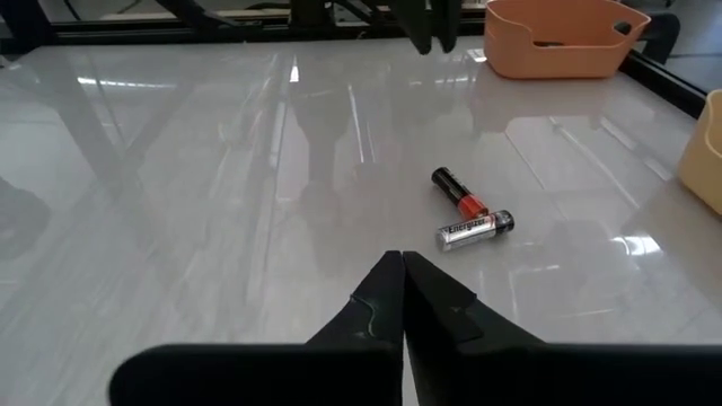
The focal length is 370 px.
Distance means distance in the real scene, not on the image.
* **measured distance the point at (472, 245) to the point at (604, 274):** 7.4 cm
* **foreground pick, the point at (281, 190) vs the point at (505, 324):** The point at (505, 324)
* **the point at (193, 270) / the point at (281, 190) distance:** 8.2 cm
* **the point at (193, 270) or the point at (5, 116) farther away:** The point at (5, 116)
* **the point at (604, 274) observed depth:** 20.7 cm
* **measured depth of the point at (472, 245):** 22.5 cm
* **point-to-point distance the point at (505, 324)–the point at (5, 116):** 47.8 cm
